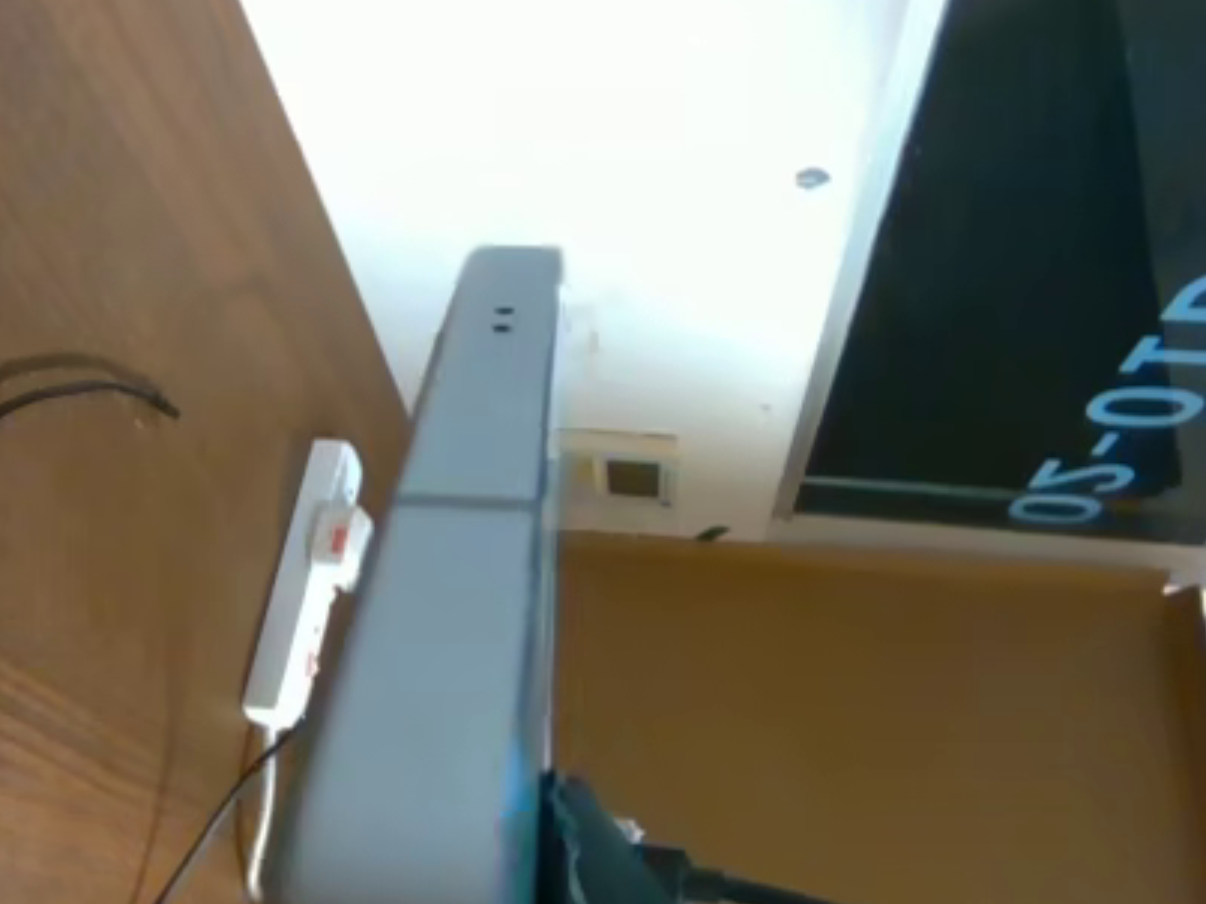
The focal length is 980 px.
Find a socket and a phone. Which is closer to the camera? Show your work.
Socket: at (303, 585), depth: about 66.1 cm
Phone: at (432, 609), depth: about 8.5 cm
Depths: 8.5 < 66.1
Closer: phone
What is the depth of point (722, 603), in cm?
103.8
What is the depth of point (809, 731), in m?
0.961
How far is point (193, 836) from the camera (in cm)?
57.5
